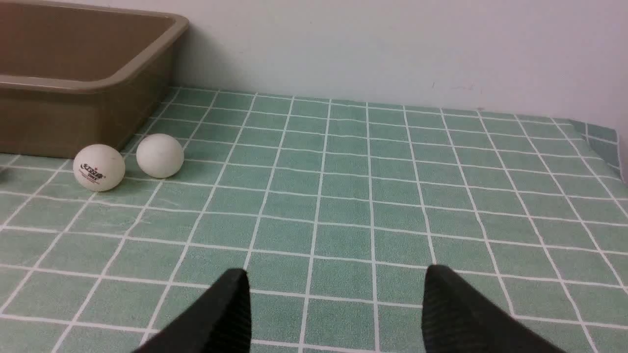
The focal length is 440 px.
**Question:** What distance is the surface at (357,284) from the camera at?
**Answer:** Maybe 12.9 inches.

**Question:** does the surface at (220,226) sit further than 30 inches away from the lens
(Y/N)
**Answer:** N.

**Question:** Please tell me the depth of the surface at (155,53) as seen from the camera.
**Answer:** I'd say 16.8 inches.

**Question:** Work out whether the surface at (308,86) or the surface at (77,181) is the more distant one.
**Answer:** Farther: the surface at (308,86)

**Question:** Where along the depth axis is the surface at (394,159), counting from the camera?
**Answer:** Its depth is about 18.8 inches.

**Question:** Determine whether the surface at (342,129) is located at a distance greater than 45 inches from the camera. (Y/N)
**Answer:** N.

